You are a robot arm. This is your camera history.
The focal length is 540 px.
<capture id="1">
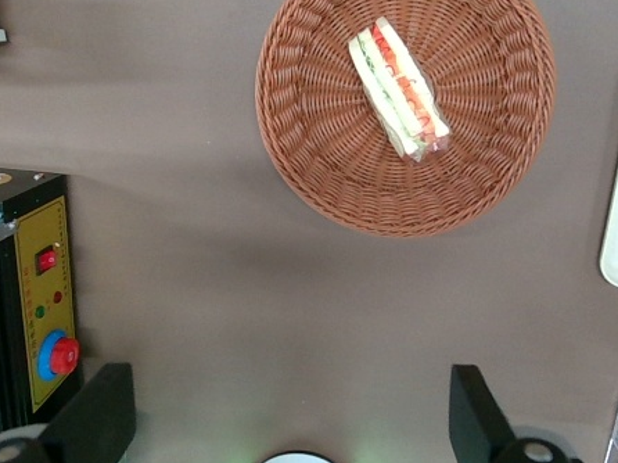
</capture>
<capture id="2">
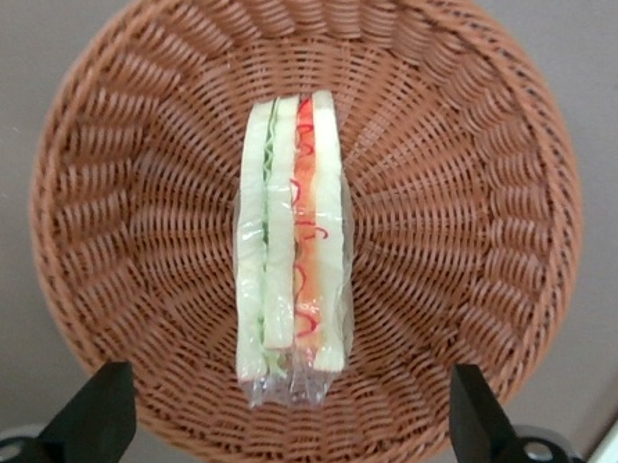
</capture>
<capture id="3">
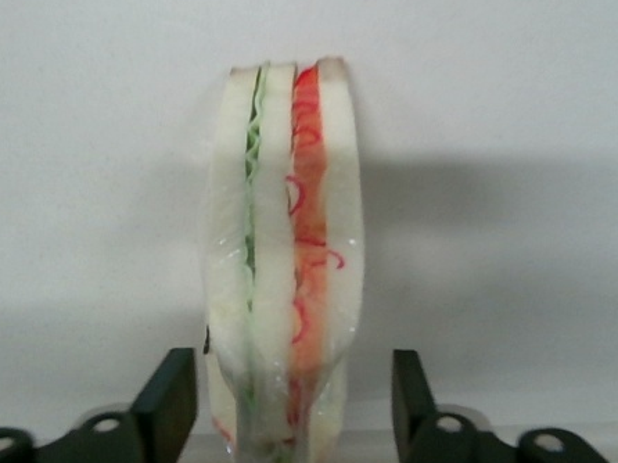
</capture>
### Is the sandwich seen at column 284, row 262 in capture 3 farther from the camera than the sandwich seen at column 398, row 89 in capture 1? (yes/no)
No.

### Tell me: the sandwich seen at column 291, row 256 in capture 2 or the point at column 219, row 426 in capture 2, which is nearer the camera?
The sandwich seen at column 291, row 256 in capture 2.

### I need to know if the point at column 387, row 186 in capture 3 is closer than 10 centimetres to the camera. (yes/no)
No.

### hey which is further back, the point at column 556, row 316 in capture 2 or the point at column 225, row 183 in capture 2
The point at column 225, row 183 in capture 2.

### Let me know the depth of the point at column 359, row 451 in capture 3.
Approximately 26.5 centimetres.

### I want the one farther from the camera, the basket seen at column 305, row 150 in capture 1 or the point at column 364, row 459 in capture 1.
The point at column 364, row 459 in capture 1.

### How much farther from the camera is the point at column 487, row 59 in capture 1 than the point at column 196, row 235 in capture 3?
30.4 centimetres.

